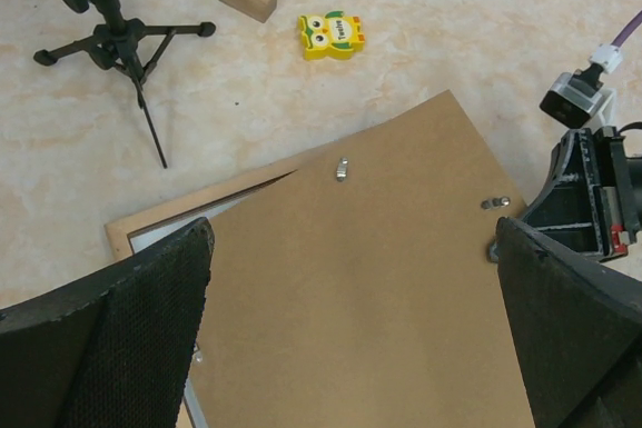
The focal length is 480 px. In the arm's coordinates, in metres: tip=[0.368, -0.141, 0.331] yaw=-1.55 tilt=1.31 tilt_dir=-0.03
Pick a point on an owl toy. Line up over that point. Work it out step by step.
Owl toy: at (332, 33)
Going straight down, the gripper lands at: (293, 328)
Error right in the image ≈ 0.029 m
Error up in the image ≈ 0.315 m
Image right, in the arm's axes = (cos(yaw), sin(yaw)) = (cos(-1.55), sin(-1.55)) = (0.021, -1.000)
Image up, in the arm's axes = (-sin(yaw), cos(yaw)) = (1.000, 0.021)
Move = error right * image right + error up * image up = 0.029 * (0.021, -1.000) + 0.315 * (1.000, 0.021) = (0.316, -0.022) m
Target = tip + move = (0.368, -0.141) + (0.316, -0.022) = (0.684, -0.163) m
Length of the move = sqrt(0.316^2 + (-0.022)^2) = 0.317 m
Lined up before moving (within 0.02 m)? 0.317 >= 0.02, so no
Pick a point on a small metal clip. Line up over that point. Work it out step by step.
Small metal clip: at (342, 165)
Going straight down, the gripper lands at: (293, 328)
Error right in the image ≈ 0.032 m
Error up in the image ≈ 0.126 m
Image right, in the arm's axes = (cos(yaw), sin(yaw)) = (cos(-1.55), sin(-1.55)) = (0.021, -1.000)
Image up, in the arm's axes = (-sin(yaw), cos(yaw)) = (1.000, 0.021)
Move = error right * image right + error up * image up = 0.032 * (0.021, -1.000) + 0.126 * (1.000, 0.021) = (0.127, -0.029) m
Target = tip + move = (0.368, -0.141) + (0.127, -0.029) = (0.495, -0.170) m
Length of the move = sqrt(0.127^2 + (-0.029)^2) = 0.130 m
Lined up before moving (within 0.02 m)? 0.130 >= 0.02, so no
